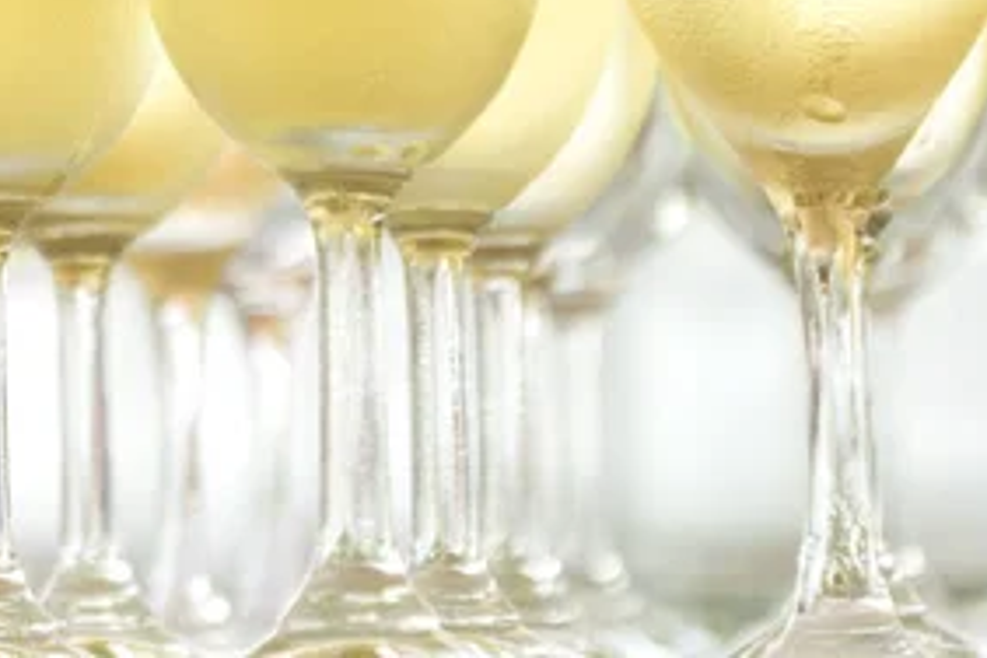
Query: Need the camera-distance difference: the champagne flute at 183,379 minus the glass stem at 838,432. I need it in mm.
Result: Roughly 235 mm
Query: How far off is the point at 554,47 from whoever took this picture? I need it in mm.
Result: Roughly 727 mm
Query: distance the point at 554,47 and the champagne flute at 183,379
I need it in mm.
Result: Roughly 160 mm
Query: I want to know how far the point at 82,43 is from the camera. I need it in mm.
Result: Roughly 670 mm
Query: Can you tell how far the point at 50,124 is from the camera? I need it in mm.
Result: Roughly 673 mm
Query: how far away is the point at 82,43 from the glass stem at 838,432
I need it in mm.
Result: Roughly 130 mm
